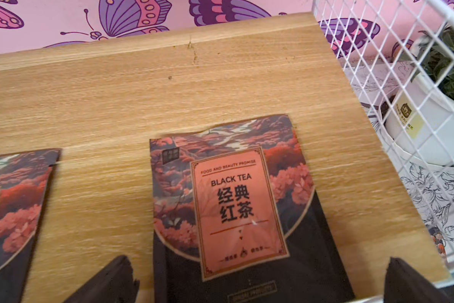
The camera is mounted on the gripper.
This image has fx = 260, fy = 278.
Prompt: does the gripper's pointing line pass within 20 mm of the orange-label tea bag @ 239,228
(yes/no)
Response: yes

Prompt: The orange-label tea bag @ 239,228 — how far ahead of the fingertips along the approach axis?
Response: approx. 19 mm

